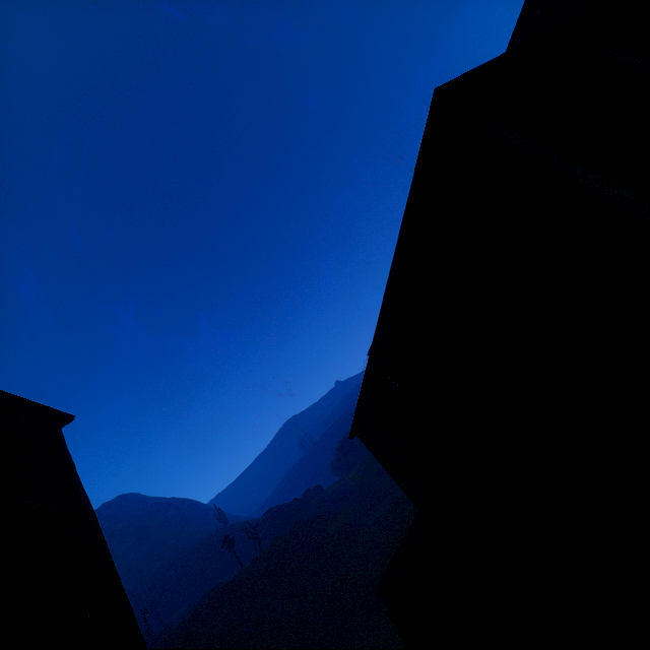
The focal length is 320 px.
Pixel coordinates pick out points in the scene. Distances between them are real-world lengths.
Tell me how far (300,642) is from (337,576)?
5.21 meters

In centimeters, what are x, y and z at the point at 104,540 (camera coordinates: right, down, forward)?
(-416, 406, 612)

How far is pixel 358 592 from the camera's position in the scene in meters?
20.6

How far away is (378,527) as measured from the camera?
28203 mm

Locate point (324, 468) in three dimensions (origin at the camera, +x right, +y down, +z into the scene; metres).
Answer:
(-0.12, 33.52, 75.81)

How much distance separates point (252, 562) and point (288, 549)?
3434 millimetres

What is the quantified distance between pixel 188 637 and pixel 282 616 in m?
5.78

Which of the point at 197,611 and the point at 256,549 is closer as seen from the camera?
the point at 197,611

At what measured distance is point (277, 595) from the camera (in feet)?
72.6

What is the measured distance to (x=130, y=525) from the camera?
61.8 m

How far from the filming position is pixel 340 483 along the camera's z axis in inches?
1804

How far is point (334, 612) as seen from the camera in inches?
803

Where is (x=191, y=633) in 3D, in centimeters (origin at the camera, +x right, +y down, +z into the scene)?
(-821, 1894, 1997)

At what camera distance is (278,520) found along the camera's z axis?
43.0 meters

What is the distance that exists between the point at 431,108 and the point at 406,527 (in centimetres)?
2417

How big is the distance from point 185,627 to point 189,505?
5720 cm

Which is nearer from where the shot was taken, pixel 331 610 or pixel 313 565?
pixel 331 610

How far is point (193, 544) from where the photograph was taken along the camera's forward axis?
178 feet

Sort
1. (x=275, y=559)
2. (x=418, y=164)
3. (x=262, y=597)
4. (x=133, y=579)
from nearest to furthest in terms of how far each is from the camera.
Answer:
(x=418, y=164), (x=262, y=597), (x=275, y=559), (x=133, y=579)

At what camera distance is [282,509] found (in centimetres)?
4509

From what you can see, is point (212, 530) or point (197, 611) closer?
point (197, 611)

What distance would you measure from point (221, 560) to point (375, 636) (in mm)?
37670

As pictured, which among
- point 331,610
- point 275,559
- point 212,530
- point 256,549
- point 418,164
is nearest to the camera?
point 418,164
